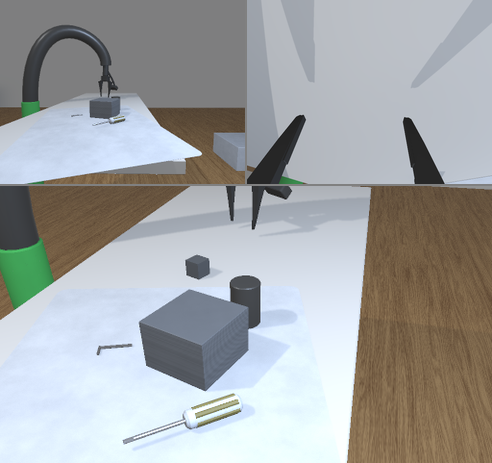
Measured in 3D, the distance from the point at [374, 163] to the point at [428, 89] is 6.0 inches.
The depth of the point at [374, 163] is 8.0 inches.
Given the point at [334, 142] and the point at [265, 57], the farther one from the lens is the point at [334, 142].
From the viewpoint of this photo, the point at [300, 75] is 3.7 inches away.
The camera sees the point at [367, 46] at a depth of 3.0 inches.
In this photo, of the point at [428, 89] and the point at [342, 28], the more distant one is the point at [428, 89].
